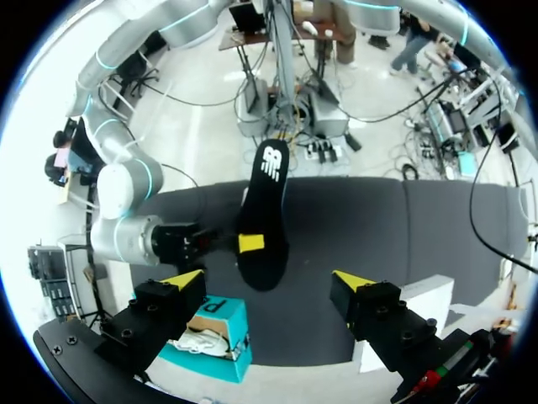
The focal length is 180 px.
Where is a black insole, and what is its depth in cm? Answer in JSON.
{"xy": [262, 267], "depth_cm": 27.8}
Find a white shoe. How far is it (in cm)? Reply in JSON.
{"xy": [208, 342], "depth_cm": 46.4}
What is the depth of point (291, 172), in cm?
123.4
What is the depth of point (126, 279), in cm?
147.9
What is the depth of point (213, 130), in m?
1.521
